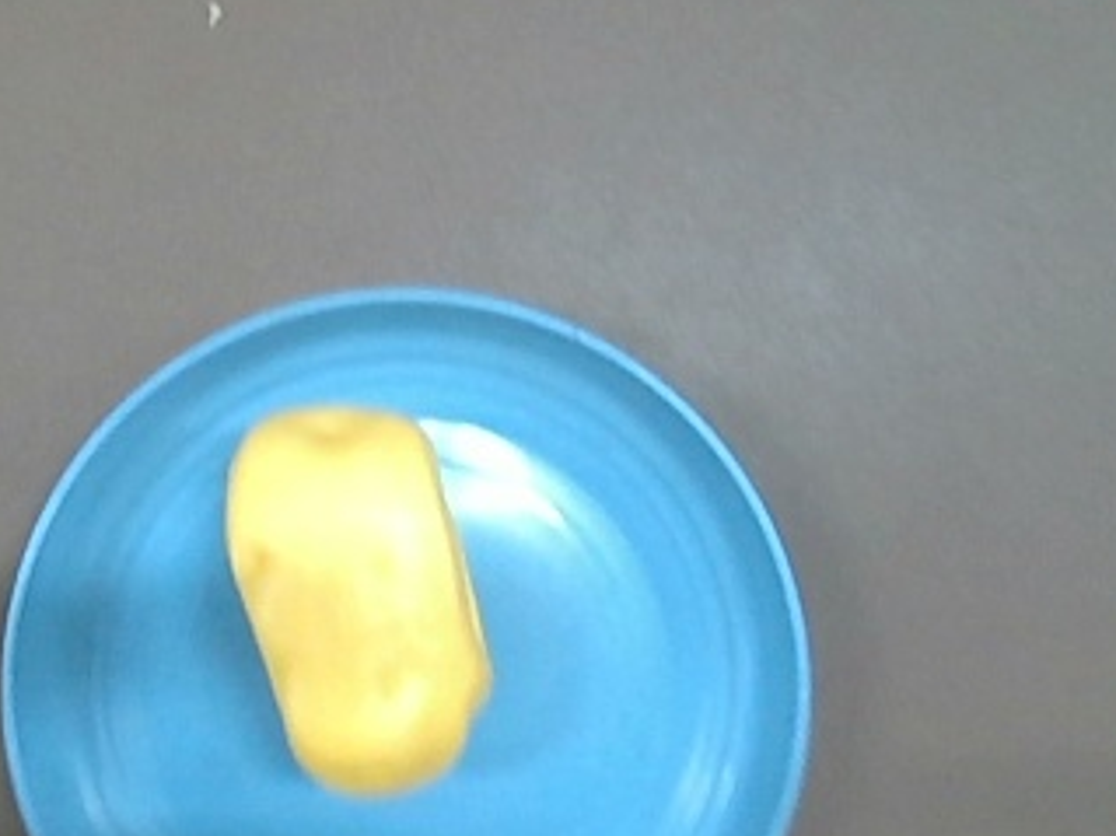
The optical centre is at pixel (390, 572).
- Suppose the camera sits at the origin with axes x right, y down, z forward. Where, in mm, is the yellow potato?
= (-9, -5, 300)
